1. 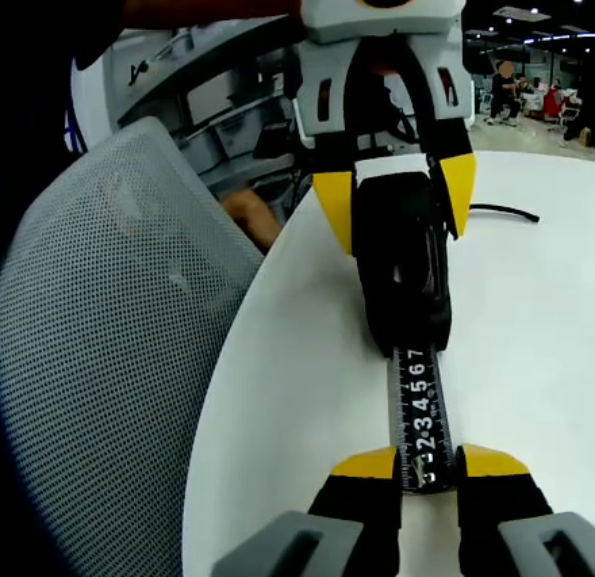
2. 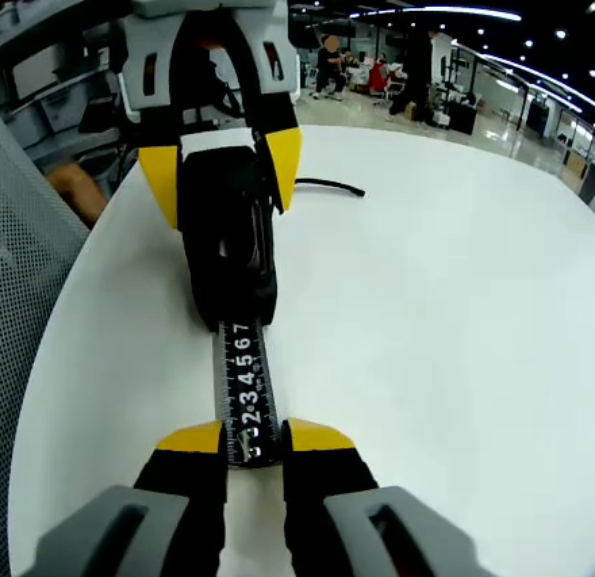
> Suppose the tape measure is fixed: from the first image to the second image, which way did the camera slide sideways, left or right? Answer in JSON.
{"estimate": "right"}
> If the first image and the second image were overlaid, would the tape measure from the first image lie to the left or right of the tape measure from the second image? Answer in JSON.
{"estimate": "right"}
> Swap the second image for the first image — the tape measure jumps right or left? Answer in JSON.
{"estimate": "right"}
